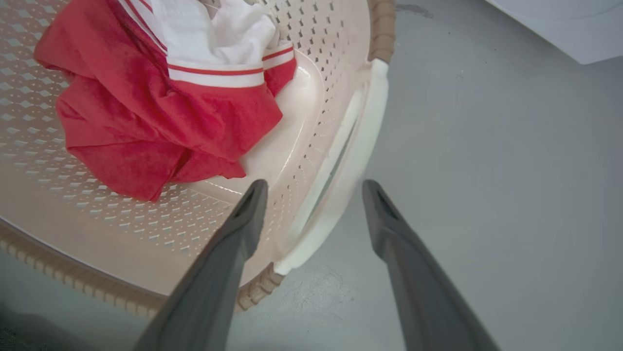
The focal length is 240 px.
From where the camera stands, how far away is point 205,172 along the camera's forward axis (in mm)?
245

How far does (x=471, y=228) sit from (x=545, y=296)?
133 mm

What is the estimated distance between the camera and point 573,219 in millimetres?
268

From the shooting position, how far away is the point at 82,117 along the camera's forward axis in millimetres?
196

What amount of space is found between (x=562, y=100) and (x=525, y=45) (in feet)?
0.247

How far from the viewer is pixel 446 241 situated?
27.8cm

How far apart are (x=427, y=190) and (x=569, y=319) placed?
252mm

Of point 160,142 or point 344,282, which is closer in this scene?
point 160,142

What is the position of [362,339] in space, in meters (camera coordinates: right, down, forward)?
(0.064, 0.200, 0.287)

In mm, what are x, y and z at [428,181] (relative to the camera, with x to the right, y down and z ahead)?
(134, 9, 272)

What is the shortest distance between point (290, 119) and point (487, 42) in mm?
230

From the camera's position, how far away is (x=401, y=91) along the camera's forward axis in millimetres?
264

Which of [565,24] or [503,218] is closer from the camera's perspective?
[565,24]

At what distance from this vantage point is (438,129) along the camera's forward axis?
0.267 metres

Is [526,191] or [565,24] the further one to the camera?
[526,191]

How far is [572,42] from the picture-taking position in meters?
0.220

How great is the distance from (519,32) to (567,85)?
3.19 inches

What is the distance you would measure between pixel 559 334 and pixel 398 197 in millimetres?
276

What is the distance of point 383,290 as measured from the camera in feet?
0.926

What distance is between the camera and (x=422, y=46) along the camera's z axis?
0.258 metres

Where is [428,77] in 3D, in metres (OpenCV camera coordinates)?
(0.129, -0.104, 0.261)
